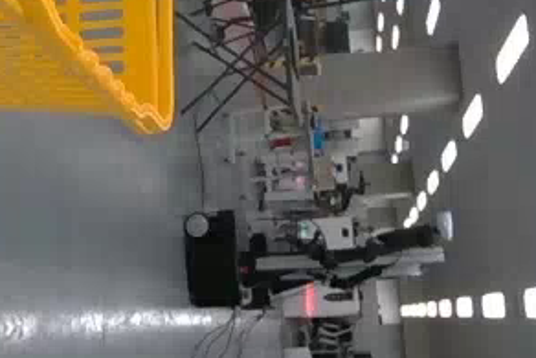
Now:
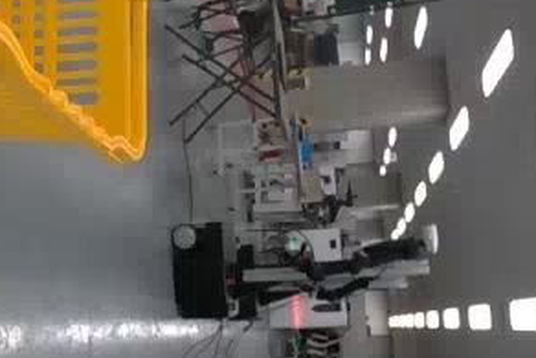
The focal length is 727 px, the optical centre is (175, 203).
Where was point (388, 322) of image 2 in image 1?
[399, 311]
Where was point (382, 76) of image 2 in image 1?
[394, 62]
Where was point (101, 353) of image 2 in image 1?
[115, 342]
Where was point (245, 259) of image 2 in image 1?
[257, 248]
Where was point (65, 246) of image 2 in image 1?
[78, 235]
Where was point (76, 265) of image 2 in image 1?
[89, 253]
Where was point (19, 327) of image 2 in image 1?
[33, 315]
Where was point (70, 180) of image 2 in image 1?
[83, 168]
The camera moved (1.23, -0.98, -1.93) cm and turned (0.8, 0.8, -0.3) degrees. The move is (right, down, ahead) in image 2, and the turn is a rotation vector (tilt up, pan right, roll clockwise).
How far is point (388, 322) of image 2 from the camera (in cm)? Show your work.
Match in image 1: (399, 311)
Lens distortion: small
With the camera's turn undone = (399, 311) rotated by (-0.8, -0.8, 0.3) degrees = (388, 322)
Disparity in x = 388 − 388 = 0 px, too small to triangulate
Depth ≈ 808.5 cm
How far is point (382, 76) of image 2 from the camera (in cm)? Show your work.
Match in image 1: (394, 62)
Lens distortion: small
With the camera's turn undone = (394, 62) rotated by (-0.8, -0.8, 0.3) degrees = (383, 74)
Disparity in y = 74 − 76 = -2 px, too small to triangulate
Depth ≈ 750.1 cm
